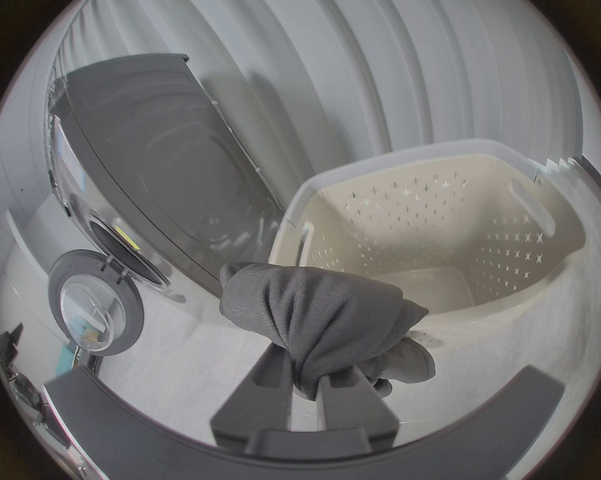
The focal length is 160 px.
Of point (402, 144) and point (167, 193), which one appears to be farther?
point (402, 144)

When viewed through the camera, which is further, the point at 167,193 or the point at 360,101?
the point at 360,101

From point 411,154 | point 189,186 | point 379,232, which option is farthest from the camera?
point 379,232

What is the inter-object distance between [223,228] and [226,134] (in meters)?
0.285

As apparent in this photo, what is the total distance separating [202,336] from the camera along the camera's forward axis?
61.7 centimetres

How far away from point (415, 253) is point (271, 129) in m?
0.644

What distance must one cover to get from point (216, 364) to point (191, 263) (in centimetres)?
51.6

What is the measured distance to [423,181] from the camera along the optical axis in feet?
0.804

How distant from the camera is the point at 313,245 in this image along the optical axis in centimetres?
28.9

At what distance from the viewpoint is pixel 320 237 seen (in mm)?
314

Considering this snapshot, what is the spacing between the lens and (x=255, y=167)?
0.498m

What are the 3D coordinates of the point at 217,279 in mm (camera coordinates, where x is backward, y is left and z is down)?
(-302, 171, 81)

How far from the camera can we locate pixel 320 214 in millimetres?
315

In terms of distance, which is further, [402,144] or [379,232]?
[402,144]

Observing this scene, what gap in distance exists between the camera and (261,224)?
470 mm

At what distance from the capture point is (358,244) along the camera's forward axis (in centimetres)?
39.7

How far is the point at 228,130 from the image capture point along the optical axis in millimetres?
398

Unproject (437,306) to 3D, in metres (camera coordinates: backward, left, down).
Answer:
(-0.333, -0.362, 0.177)

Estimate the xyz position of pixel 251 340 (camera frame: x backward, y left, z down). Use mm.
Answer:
(-514, 179, 364)

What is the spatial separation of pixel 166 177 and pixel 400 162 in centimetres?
42.0

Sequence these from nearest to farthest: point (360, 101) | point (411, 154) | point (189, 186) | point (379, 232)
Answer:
point (411, 154)
point (189, 186)
point (379, 232)
point (360, 101)

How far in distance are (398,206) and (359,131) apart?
0.381 m

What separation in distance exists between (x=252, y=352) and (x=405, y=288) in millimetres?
534
